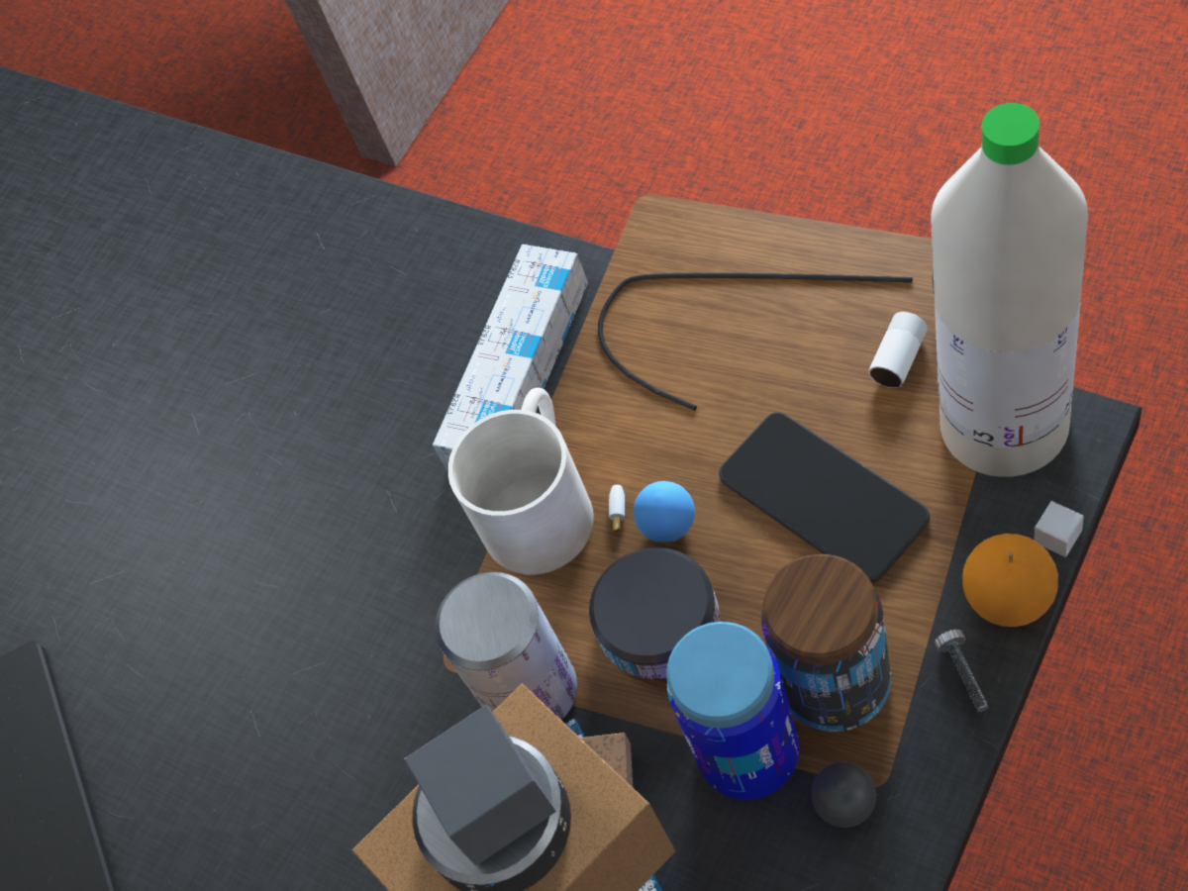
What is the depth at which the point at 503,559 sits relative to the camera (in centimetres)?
113.5

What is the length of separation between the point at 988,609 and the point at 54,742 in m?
0.651

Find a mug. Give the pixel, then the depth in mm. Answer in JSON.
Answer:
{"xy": [515, 477], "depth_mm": 1177}

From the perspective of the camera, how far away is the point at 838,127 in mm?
2223

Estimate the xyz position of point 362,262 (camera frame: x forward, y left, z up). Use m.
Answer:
(1.324, 0.190, 0.150)

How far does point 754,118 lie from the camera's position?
7.422 feet

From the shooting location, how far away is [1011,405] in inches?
40.46

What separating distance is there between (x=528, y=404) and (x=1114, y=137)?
129.2 centimetres

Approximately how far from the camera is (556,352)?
1.233 metres

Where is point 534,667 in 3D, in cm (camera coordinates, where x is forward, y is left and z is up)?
(100.6, 3.7, -13.9)

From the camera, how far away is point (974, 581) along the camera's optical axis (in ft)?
3.362

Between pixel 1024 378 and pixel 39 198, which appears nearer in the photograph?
pixel 1024 378

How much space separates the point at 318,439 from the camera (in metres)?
1.243

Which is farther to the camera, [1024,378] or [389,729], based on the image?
[389,729]

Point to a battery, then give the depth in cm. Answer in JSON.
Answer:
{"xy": [898, 349], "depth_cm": 114.6}

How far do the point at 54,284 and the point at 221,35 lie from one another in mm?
1311

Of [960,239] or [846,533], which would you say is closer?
[960,239]

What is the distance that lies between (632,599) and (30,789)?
0.443 m

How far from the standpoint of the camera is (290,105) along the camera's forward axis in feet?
8.088
